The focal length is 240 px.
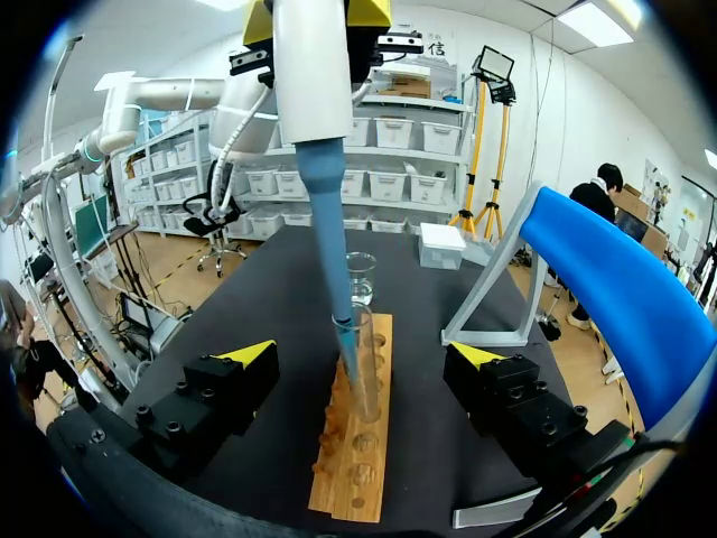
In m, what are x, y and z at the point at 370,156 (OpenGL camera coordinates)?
(0.065, 0.969, -2.022)

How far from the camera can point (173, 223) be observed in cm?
237.7

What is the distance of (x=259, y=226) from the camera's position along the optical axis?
206.9cm

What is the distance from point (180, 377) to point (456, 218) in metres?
1.840

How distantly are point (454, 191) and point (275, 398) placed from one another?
7.342 ft

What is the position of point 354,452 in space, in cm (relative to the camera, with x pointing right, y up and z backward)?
(-0.7, -15.4, -14.5)

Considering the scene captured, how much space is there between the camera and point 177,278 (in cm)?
170.6

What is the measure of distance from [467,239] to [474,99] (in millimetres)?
1453

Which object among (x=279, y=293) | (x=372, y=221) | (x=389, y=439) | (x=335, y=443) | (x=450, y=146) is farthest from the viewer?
(x=372, y=221)

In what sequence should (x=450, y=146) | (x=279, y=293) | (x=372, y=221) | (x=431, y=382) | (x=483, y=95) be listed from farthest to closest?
(x=372, y=221) → (x=450, y=146) → (x=483, y=95) → (x=279, y=293) → (x=431, y=382)

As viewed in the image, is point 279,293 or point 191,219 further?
point 191,219

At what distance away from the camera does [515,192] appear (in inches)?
79.33

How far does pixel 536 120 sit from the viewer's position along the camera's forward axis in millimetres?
1599

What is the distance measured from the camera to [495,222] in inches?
85.31

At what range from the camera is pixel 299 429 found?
22.6 cm

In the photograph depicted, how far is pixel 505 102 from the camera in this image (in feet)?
4.251

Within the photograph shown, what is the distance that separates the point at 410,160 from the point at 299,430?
2153 mm

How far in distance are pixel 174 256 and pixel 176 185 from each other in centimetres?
84.5

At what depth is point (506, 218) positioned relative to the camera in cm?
215.5

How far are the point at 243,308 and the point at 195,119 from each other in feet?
7.984

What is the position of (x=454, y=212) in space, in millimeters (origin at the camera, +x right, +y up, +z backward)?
(744, 405, -1804)

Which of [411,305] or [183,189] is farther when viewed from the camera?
[183,189]

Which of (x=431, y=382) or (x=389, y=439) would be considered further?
(x=431, y=382)
